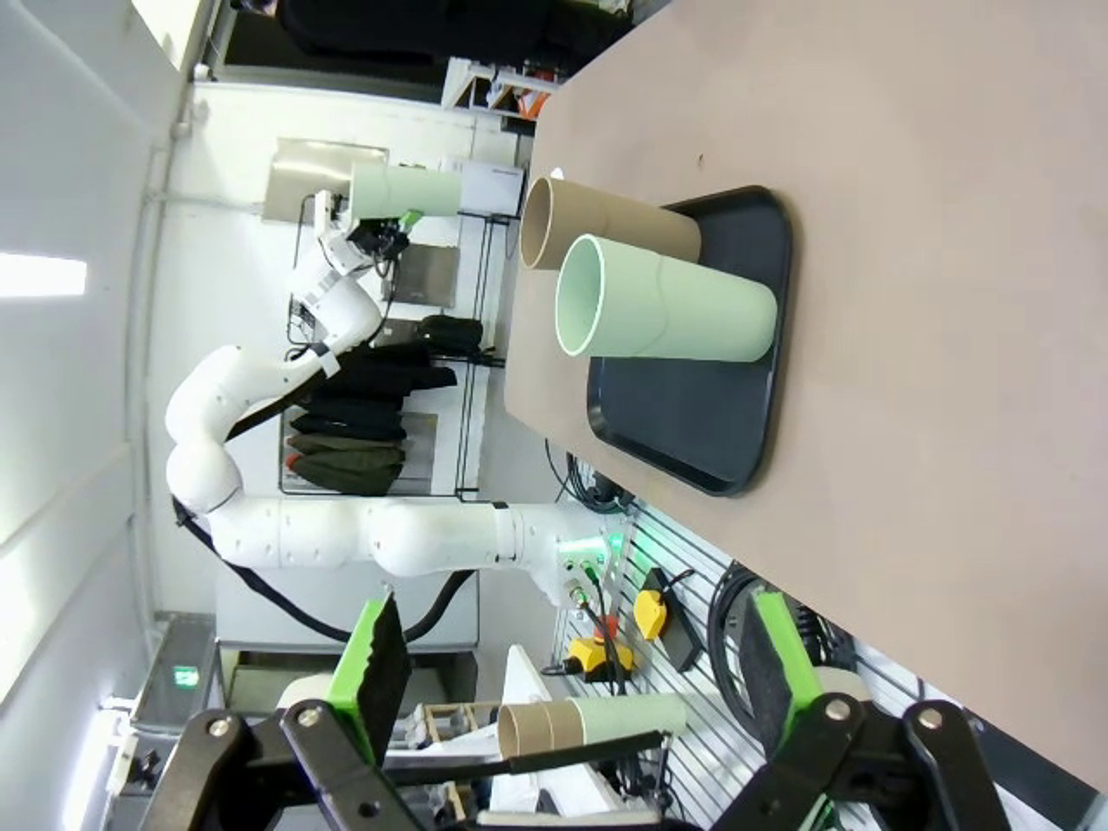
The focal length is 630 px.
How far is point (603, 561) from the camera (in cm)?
99.9
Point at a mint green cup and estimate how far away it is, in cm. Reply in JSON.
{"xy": [629, 302], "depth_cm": 41.0}
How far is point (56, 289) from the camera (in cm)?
218.5
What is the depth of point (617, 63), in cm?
76.9
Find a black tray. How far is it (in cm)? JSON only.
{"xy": [686, 416], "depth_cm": 59.4}
